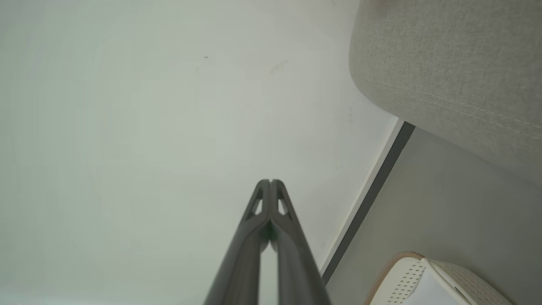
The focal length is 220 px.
Of the spot at pixel (201,75) and the spot at pixel (363,20), which one is farther from the camera? The spot at pixel (201,75), it's more distant.
Range to the spot at pixel (502,175)? Roughly 16 inches.
Please tell me whether the spot at pixel (319,240) or the spot at pixel (58,21) is farther from the camera. That's the spot at pixel (319,240).
what depth is the spot at pixel (397,87) at Approximately 11 inches.
At what distance from the camera does the spot at pixel (110,75) appear? The depth is 20 inches.
how far apart the spot at pixel (363,20) and the spot at pixel (58,21) Just about 24 inches.
